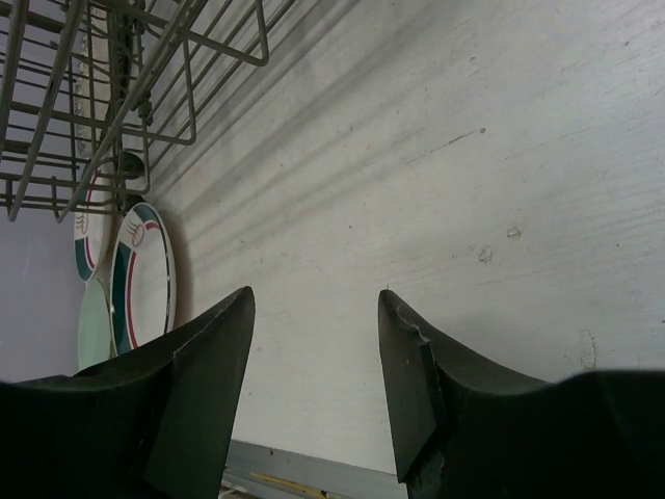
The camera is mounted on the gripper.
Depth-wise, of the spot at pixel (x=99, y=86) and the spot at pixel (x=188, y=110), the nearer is the spot at pixel (x=188, y=110).
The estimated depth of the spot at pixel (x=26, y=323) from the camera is 27.2 inches.
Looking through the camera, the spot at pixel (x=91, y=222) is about 26.6 inches away.
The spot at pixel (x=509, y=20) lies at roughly 6.7 inches from the camera.
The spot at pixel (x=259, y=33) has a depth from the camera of 11.9 inches.
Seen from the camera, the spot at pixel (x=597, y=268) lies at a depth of 5.7 inches.
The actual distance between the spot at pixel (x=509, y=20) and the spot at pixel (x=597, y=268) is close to 4.3 inches.
